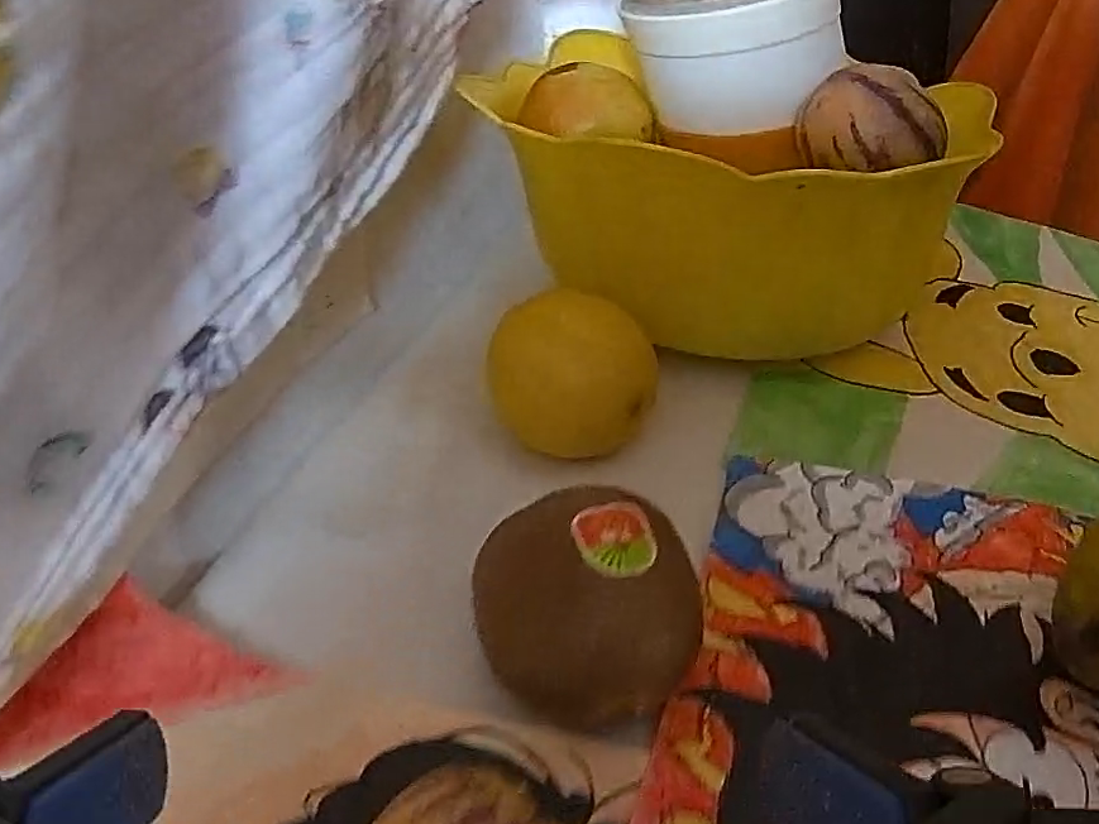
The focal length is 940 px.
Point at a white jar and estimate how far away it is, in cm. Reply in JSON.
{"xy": [730, 34], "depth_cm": 27.7}
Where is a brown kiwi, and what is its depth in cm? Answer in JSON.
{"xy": [587, 603], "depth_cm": 20.8}
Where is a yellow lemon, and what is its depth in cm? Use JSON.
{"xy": [568, 372], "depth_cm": 29.1}
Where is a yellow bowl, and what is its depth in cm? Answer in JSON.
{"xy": [736, 249], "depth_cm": 29.4}
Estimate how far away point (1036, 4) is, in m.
0.521
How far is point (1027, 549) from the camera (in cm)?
26.1
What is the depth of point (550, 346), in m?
0.294
